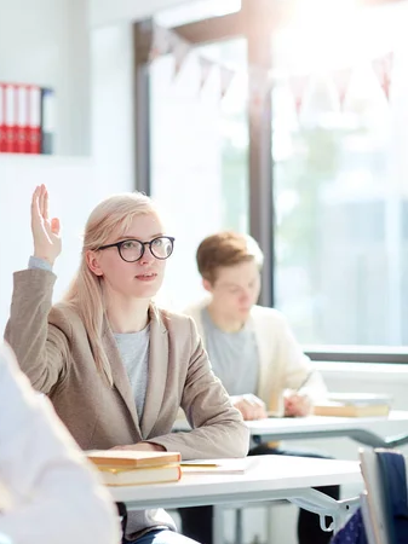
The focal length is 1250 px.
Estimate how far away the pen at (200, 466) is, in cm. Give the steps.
Opposite edges: (180, 466), (219, 466)
Physical span parallel to the image plane: about 8.4 cm
Span in the image = 219 - 180 = 39 px
Distance = focal length * physical span / span in the image = 1250 * 8.4 / 39 = 269.2 cm
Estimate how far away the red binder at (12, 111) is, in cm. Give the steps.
Opposite edges: (10, 84), (9, 151)
Physical span parallel to the image plane: about 30.3 cm
Span in the image = sqrt((10 - 9)^2 + (151 - 84)^2) = 67 px
Distance = focal length * physical span / span in the image = 1250 * 30.3 / 67 = 565.3 cm
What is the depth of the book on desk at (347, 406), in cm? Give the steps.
Opposite edges: (315, 405), (390, 405)
Physical span parallel to the image plane: about 25.1 cm
Span in the image = 390 - 315 = 75 px
Distance = focal length * physical span / span in the image = 1250 * 25.1 / 75 = 418.3 cm
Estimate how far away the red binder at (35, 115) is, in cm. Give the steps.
Opposite edges: (34, 86), (34, 153)
Physical span parallel to the image plane: about 30.3 cm
Span in the image = 153 - 86 = 67 px
Distance = focal length * physical span / span in the image = 1250 * 30.3 / 67 = 565.3 cm
